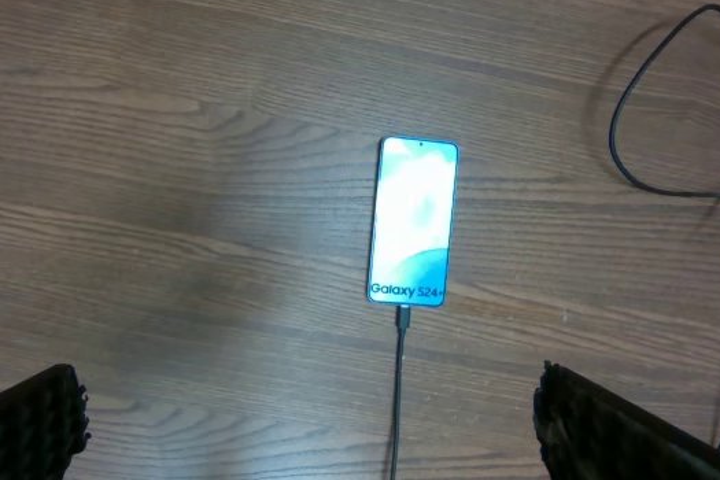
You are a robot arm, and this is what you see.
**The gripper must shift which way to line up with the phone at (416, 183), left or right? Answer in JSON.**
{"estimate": "right"}

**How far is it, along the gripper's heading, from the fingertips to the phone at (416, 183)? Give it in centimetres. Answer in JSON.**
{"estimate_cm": 32.8}

